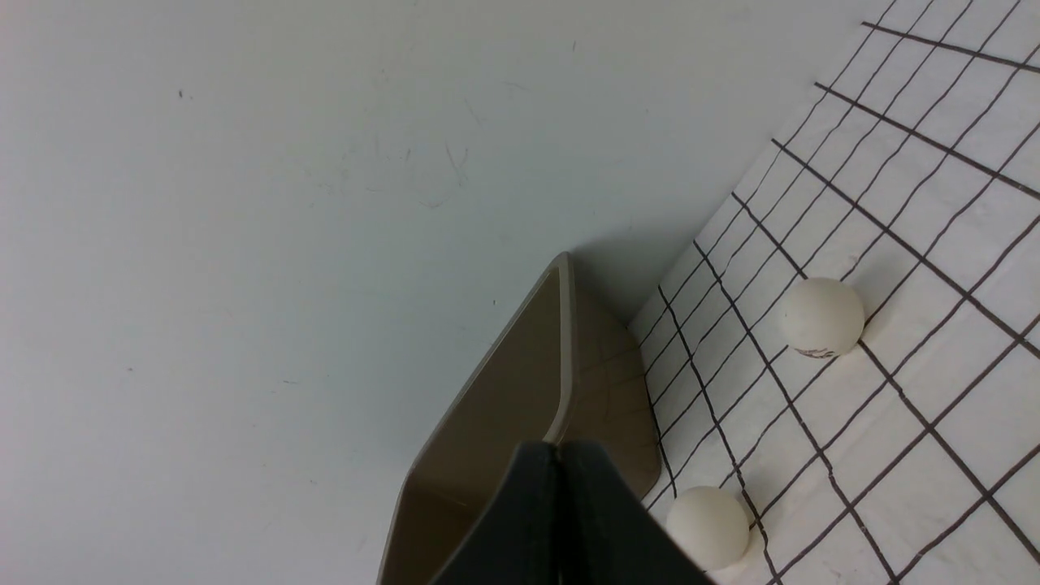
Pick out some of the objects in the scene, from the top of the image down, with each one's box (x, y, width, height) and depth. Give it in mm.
1. brown plastic bin: [379, 253, 282, 332], 455 mm
2. white ball: [779, 278, 85, 80], 358 mm
3. white ball: [665, 487, 84, 83], 368 mm

